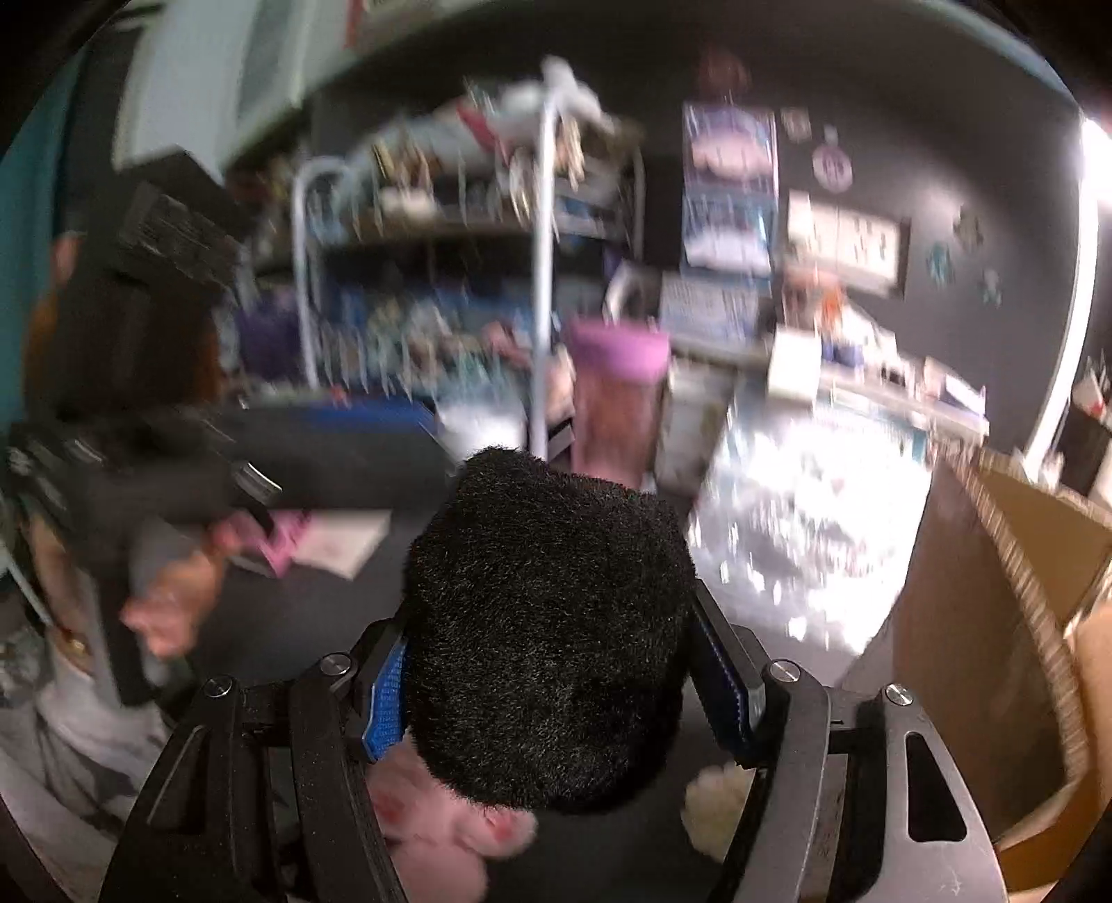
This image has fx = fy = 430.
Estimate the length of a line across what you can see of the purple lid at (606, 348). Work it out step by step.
Real size ≈ 7.1 cm
Endpoints: (567, 343), (668, 357)
Size in pixels = sqrt((668 - 567)^2 + (357 - 343)^2) = 102 px
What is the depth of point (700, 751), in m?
0.19
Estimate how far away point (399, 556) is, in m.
0.33
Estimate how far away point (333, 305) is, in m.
0.45
